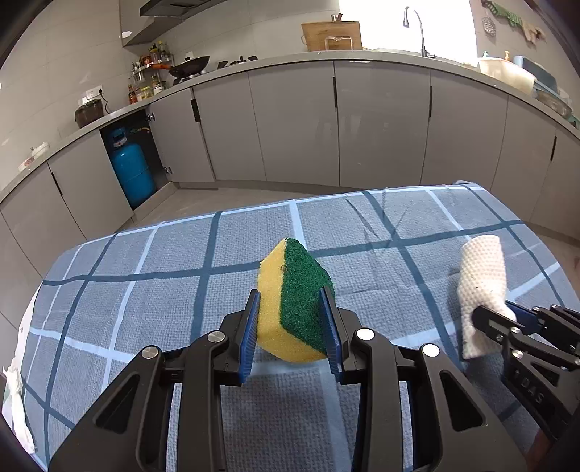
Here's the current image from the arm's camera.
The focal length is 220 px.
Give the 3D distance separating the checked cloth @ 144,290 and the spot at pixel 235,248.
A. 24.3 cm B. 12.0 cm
B.

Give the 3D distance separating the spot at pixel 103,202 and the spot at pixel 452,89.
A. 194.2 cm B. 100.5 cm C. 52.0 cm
A.

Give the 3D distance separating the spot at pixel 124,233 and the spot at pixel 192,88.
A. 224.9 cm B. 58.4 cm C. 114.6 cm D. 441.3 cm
C.

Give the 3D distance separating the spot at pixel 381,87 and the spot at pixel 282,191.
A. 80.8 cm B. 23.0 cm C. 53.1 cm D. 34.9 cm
A.

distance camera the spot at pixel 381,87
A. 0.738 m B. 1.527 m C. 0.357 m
A.

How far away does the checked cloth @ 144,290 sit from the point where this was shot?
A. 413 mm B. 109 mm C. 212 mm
C.

